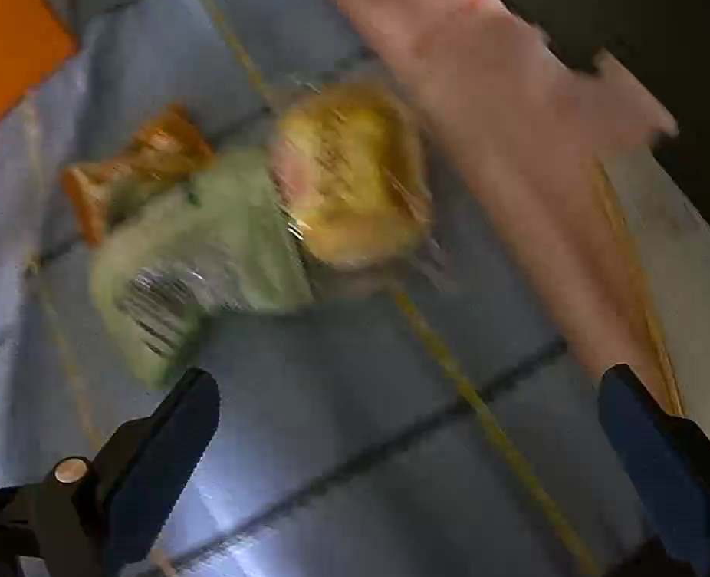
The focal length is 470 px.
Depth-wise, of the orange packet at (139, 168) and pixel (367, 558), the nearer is pixel (367, 558).
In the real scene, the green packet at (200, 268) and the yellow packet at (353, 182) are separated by 80 mm, point to point.
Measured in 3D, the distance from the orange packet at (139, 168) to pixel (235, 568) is 205 mm.
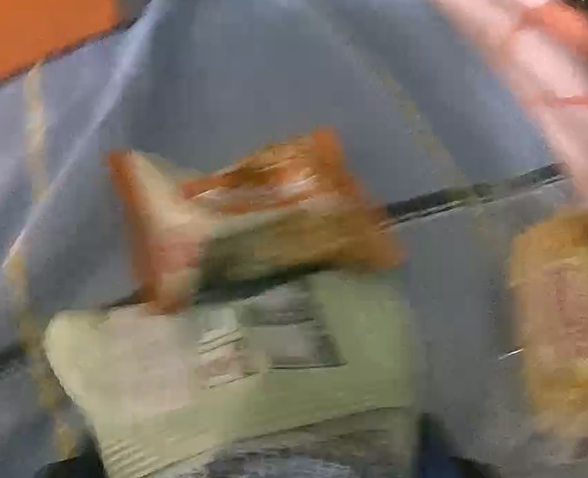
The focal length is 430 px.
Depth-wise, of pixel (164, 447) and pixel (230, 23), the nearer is pixel (164, 447).
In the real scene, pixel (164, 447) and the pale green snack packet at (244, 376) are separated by 32 mm, point to point.
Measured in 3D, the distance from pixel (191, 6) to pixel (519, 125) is 190 mm.
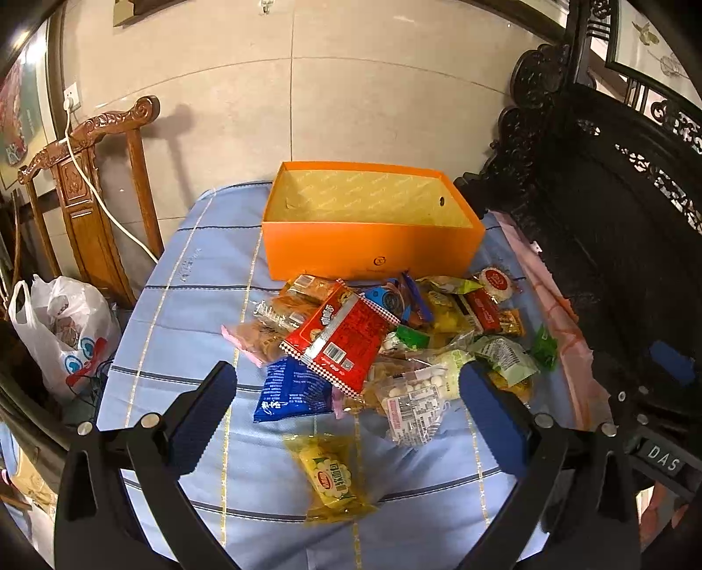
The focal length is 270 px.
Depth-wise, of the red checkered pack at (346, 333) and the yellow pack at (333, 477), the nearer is the yellow pack.
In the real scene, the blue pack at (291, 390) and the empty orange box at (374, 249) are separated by 221 mm, point to point.
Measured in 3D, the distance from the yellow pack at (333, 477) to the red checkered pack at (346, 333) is 150 mm.
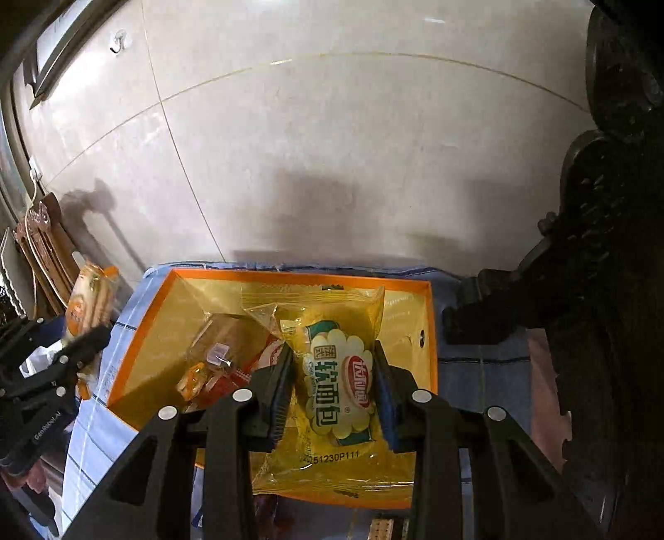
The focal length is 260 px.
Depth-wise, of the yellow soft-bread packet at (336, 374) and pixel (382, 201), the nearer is the yellow soft-bread packet at (336, 374).
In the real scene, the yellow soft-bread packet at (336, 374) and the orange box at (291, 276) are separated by 199 mm, point to point.
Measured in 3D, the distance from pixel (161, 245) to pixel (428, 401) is 527 mm.
